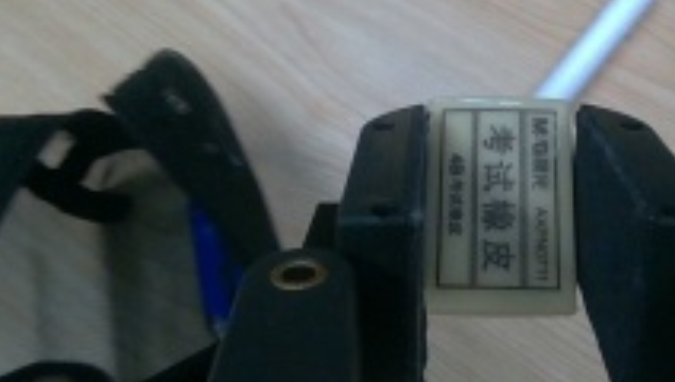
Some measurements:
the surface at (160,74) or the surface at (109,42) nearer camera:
the surface at (160,74)
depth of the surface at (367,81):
260 mm
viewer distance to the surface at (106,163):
254 mm
